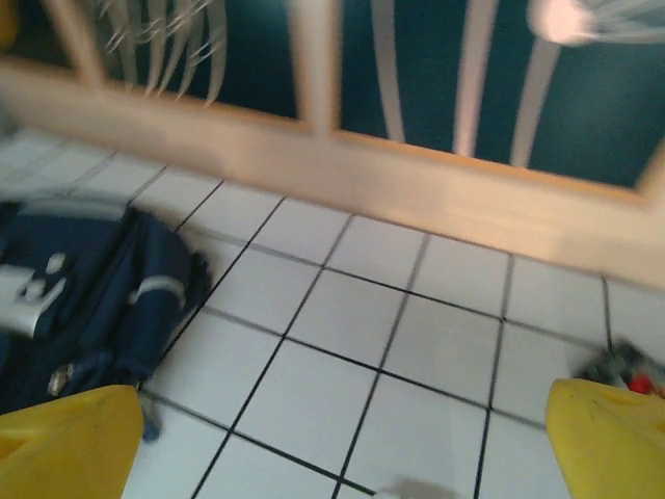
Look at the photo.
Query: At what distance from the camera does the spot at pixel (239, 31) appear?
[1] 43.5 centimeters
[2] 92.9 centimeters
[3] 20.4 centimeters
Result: 1
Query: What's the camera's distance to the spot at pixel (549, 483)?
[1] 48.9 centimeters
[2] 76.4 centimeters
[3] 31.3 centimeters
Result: 3
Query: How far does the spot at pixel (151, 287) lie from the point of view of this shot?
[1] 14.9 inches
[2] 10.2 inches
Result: 1
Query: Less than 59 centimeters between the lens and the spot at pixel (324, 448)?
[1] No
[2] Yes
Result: 2
